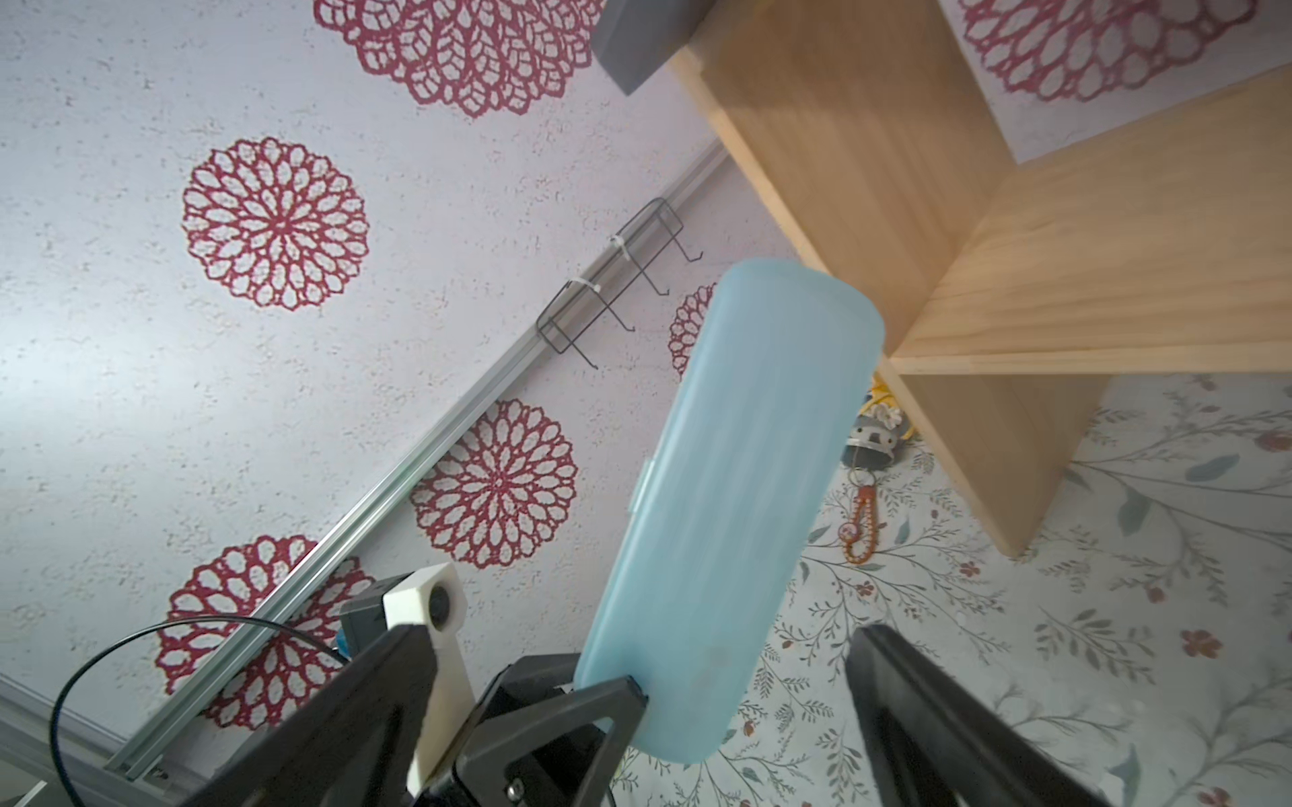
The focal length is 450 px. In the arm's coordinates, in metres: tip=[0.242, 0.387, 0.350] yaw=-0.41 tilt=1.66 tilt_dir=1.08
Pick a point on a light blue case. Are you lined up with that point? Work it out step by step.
Light blue case: at (733, 483)
Going straight down, the gripper lands: below the image
Gap right in the image ≈ 0.017 m
Gap up in the image ≈ 0.100 m
Image right, in the arm's axes = (cos(yaw), sin(yaw)) = (cos(-0.41), sin(-0.41)) = (0.917, -0.399)
Image up, in the arm's axes = (-sin(yaw), cos(yaw)) = (0.399, 0.917)
Move = gap right × image right + gap up × image up = 0.017 × (0.917, -0.399) + 0.100 × (0.399, 0.917) = (0.055, 0.085) m
New position = tip + move = (0.242, 0.387) + (0.055, 0.085) = (0.297, 0.472) m
Distance to move = √(0.055² + 0.085²) = 0.101 m
Lined up (within 0.02 m)? 0.101 ≥ 0.02, so no
